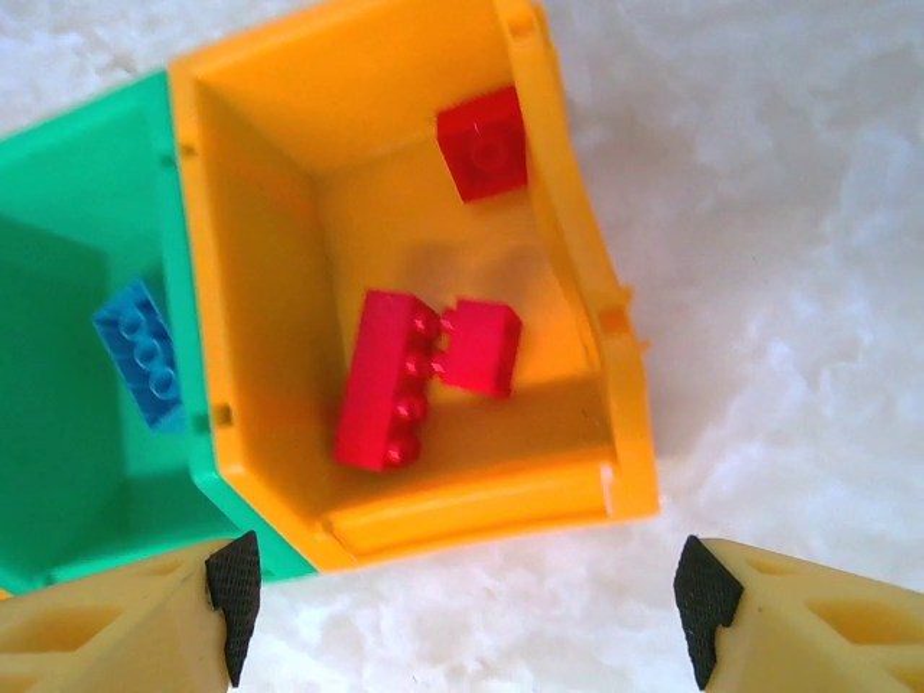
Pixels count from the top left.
A tight bounding box around the red lego near (480, 133) must grow to also include the blue brick near (130, 324). Which side edge has to be pushed outward, the left or right one?
Options: right | left

left

Which appears later when sweeping across the photo from left to right, the red lego near (480, 133) or the blue brick near (130, 324)?
Options: the red lego | the blue brick

the red lego

